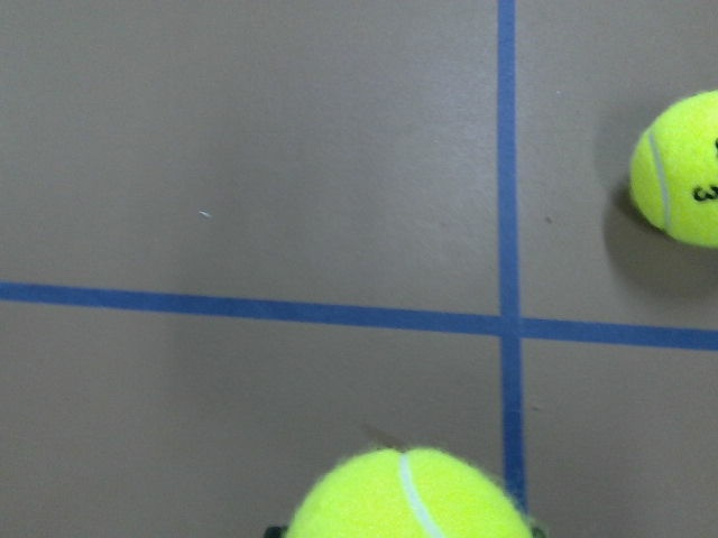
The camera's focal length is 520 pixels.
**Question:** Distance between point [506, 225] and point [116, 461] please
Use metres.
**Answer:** Straight line: 0.227 metres.

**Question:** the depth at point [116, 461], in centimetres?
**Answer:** Maybe 24.8 centimetres.

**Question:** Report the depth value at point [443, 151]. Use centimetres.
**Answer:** It's about 28.5 centimetres away.

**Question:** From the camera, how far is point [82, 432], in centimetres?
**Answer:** 25.3 centimetres from the camera.

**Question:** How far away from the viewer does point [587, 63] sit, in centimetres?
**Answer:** It's about 29.7 centimetres away.

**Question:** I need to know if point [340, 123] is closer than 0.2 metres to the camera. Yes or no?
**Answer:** no

